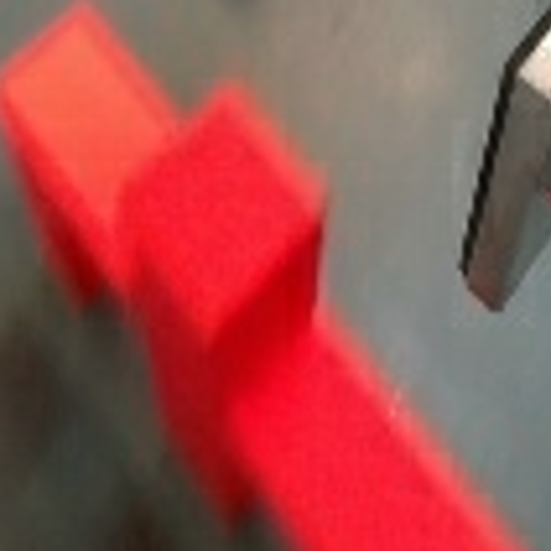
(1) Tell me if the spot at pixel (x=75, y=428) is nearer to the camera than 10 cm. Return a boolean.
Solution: false
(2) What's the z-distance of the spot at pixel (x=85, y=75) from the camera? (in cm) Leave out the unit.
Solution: 21.4
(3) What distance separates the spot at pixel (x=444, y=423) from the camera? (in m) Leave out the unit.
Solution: 0.252
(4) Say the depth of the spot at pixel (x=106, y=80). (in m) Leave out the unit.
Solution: 0.214
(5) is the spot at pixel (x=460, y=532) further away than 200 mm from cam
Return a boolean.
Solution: false
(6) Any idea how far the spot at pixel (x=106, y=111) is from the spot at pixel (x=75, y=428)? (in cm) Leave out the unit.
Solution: 7.1
